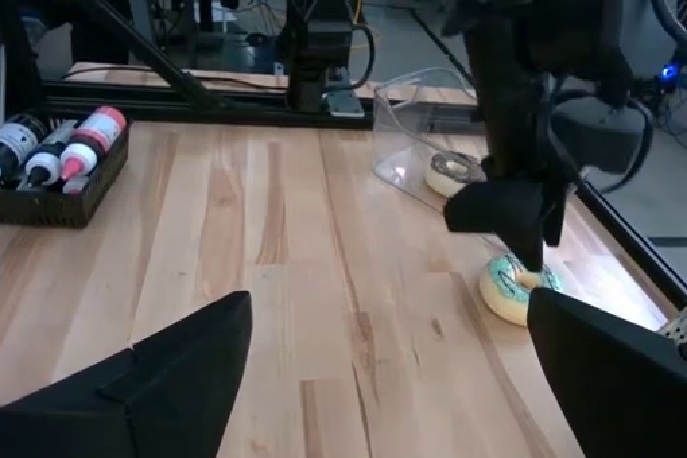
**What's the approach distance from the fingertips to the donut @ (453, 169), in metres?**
0.431 metres

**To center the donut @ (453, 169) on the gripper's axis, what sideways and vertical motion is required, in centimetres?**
9.9 centimetres right, 5.0 centimetres down

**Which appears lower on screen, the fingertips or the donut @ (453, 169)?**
the fingertips

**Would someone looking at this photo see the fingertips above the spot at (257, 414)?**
yes

